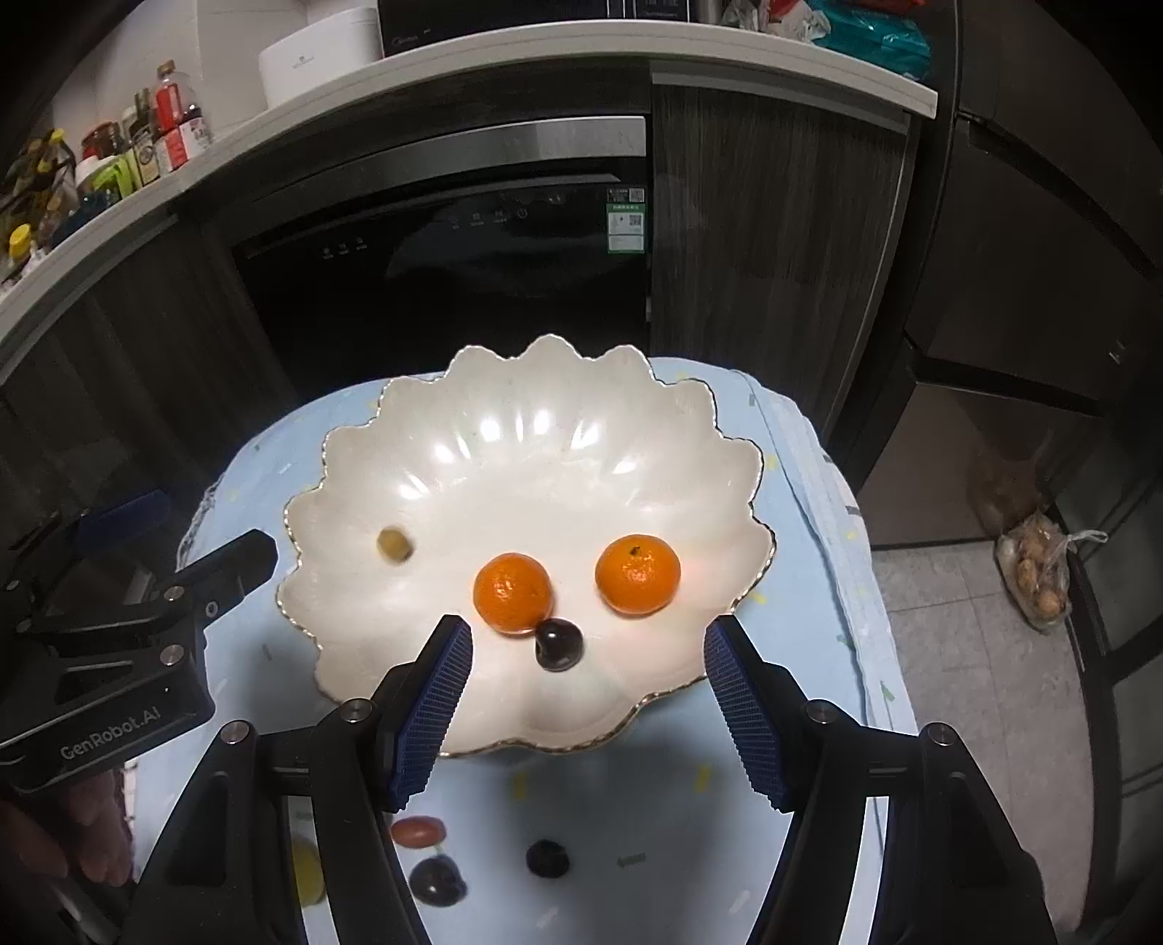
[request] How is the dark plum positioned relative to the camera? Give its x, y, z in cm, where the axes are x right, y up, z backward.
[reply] (-1.6, -7.4, -22.2)
